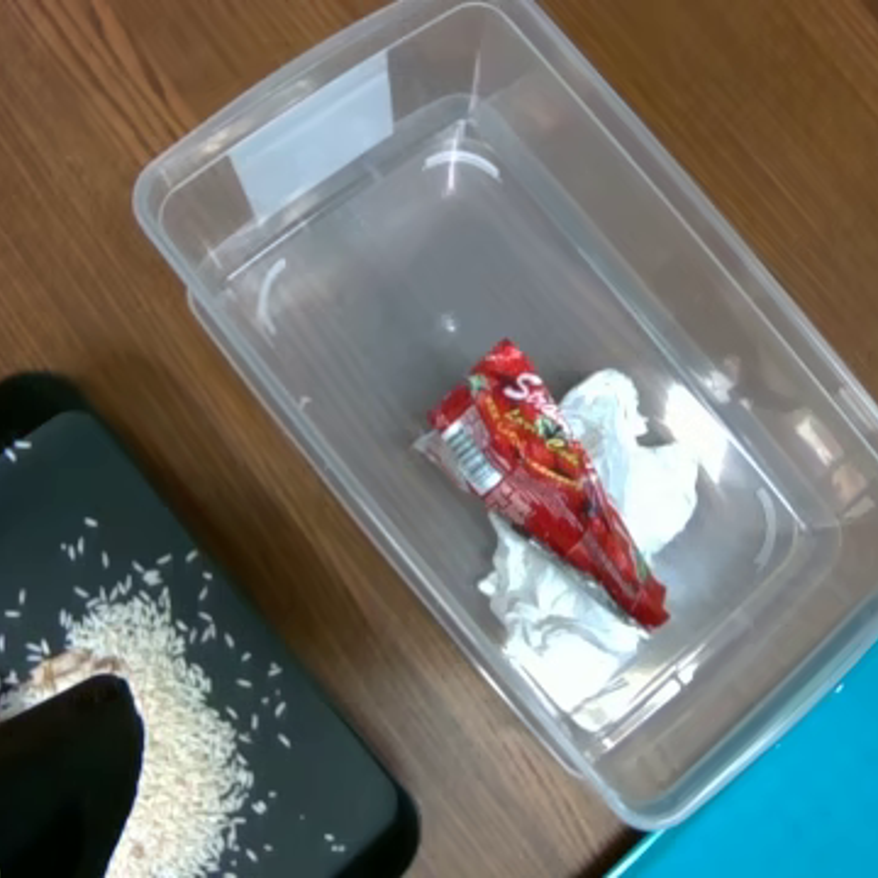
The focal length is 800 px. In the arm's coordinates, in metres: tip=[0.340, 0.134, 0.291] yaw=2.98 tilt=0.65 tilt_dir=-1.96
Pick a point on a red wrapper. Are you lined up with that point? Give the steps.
Red wrapper: at (501, 442)
Going straight down, the gripper lands at: (414, 616)
Error right in the image: about 0.031 m
Error up in the image: about 0.075 m
Image right, in the arm's axes = (cos(yaw), sin(yaw)) = (cos(2.98), sin(2.98)) = (-0.987, 0.161)
Image up, in the arm's axes = (-sin(yaw), cos(yaw)) = (-0.161, -0.987)
Move = error right * image right + error up * image up = 0.031 * (-0.987, 0.161) + 0.075 * (-0.161, -0.987) = (-0.043, -0.069) m
Goal = tip + move = (0.340, 0.134) + (-0.043, -0.069) = (0.297, 0.065) m
Length of the move = sqrt((-0.043)^2 + (-0.069)^2) = 0.081 m
Lined up (within 0.02 m)? 0.081 >= 0.02, so no
